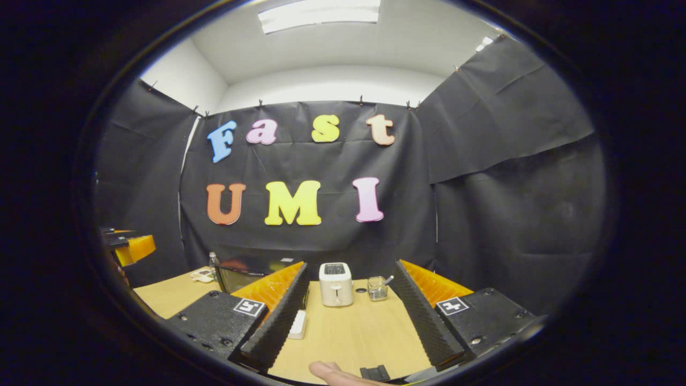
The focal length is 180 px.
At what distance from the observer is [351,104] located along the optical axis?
117.7cm

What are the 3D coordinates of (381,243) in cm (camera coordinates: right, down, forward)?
(21.8, 32.1, 99.2)

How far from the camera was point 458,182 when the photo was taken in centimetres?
80.4

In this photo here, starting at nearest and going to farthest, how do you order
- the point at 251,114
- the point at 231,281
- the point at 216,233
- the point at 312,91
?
the point at 231,281, the point at 216,233, the point at 251,114, the point at 312,91

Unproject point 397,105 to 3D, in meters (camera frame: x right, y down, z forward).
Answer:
(0.442, -0.871, 1.207)

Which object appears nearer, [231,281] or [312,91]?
[231,281]

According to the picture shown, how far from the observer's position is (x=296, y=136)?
1083 mm

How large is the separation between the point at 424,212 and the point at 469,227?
1.136 feet

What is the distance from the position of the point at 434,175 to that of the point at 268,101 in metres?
1.396

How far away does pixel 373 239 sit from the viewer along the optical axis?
99.4 centimetres

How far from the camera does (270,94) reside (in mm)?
1429

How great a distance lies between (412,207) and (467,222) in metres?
0.380

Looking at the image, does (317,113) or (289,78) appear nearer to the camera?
(317,113)

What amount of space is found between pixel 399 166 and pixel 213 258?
47.33 inches

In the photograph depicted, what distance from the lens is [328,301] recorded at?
0.539m

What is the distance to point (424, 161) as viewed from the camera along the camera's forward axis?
109.4 centimetres

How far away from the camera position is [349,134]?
113.0 cm

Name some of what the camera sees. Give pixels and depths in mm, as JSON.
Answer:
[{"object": "oven", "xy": [241, 276], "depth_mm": 485}, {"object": "white toaster", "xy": [336, 284], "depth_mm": 552}]
